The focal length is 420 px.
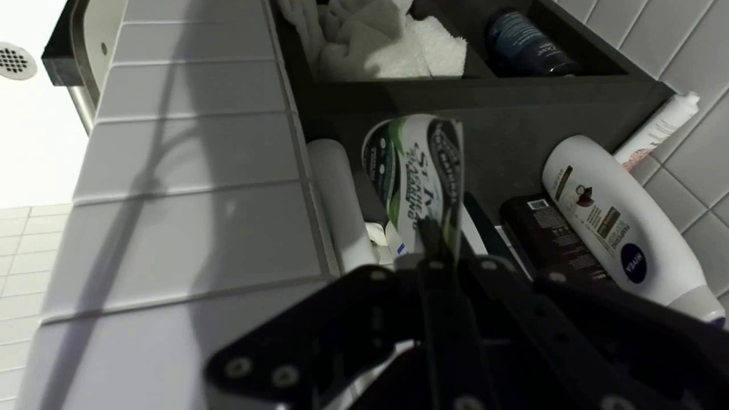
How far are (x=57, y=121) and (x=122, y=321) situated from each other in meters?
1.48

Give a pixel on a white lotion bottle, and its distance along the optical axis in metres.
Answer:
[612,219], 0.433 metres

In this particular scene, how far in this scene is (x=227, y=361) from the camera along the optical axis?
3.41 inches

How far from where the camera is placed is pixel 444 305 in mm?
99

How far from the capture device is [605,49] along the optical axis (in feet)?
1.80

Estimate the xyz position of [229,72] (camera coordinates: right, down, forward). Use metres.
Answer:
(-0.112, -0.110, 0.346)

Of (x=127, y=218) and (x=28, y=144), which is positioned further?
(x=28, y=144)

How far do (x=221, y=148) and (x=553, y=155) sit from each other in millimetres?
382

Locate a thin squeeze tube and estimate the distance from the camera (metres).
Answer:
[418, 171], 0.154 metres

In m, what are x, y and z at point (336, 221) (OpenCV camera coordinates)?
(-0.021, 0.013, 0.314)

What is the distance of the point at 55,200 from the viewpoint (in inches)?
60.72

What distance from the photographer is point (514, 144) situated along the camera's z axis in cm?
47.0

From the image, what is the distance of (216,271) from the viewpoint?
0.22m

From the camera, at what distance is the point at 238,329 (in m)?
0.20

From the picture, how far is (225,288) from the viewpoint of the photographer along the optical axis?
0.21m

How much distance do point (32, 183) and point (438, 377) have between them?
1838 millimetres

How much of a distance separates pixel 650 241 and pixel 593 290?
0.34 meters

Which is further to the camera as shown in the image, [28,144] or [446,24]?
[28,144]

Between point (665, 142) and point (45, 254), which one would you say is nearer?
point (665, 142)
